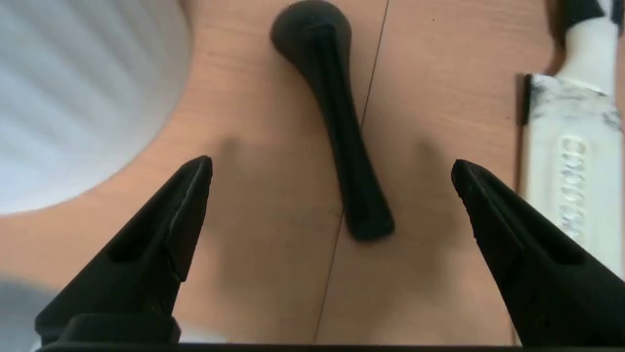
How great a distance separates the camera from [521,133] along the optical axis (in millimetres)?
187

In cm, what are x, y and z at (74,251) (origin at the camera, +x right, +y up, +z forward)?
(-12.7, -4.2, 17.2)

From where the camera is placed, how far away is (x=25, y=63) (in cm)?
10.6

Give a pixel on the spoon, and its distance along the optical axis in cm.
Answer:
(332, 108), 18.1 cm

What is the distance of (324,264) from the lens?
169 millimetres

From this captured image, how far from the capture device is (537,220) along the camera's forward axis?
0.289 feet

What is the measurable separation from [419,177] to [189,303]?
14.4 cm

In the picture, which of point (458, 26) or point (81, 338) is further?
point (458, 26)

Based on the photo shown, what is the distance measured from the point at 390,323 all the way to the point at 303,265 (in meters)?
0.053

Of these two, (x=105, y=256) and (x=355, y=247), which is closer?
(x=105, y=256)

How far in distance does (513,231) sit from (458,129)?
4.58 inches

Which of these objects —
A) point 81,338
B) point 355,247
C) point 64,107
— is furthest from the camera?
point 355,247

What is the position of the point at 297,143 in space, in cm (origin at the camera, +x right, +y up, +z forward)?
(-0.8, 1.8, 19.1)

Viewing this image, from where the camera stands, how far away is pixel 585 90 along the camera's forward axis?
7.03 inches

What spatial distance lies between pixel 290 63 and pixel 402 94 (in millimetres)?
72

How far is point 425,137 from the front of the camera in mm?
192

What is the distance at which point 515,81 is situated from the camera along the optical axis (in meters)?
0.195

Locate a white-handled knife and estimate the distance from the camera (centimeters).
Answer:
(572, 167), 17.2 centimeters

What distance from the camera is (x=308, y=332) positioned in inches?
6.47
